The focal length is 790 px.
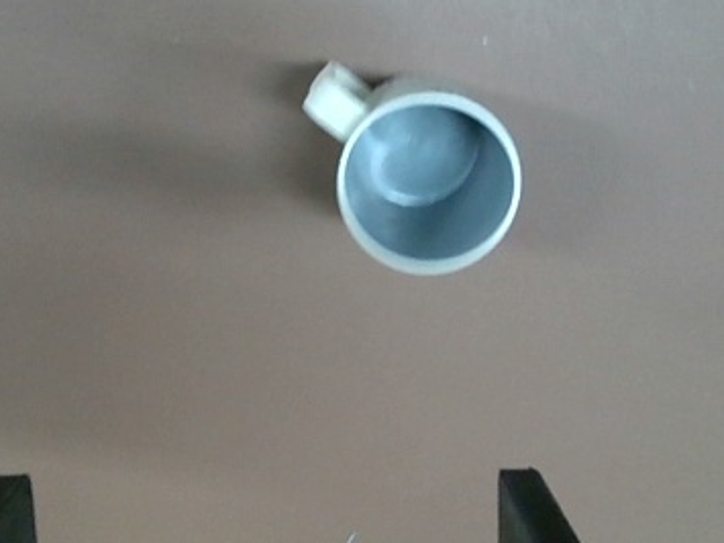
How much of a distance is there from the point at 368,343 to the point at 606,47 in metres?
0.22

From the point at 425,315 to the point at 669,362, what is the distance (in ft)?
0.49

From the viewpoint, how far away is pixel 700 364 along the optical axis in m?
0.49

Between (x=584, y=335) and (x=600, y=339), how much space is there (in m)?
0.01

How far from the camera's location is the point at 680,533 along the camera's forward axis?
53.7 centimetres

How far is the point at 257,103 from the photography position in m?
0.43

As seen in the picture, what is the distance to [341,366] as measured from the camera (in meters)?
0.49

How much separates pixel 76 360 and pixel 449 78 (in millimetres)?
286

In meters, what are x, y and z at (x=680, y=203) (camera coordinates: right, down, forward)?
(0.181, -0.039, 0.456)

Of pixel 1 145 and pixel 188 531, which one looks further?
pixel 188 531

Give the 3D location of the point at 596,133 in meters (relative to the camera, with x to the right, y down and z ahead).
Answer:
(0.130, -0.077, 0.441)

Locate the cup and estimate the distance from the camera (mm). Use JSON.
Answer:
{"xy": [431, 180], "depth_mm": 439}

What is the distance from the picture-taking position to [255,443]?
0.51 m

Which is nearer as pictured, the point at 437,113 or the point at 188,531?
the point at 437,113

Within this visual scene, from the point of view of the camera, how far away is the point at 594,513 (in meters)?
0.53

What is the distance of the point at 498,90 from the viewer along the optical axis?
1.420 ft

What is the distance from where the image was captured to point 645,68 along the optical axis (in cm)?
42.8
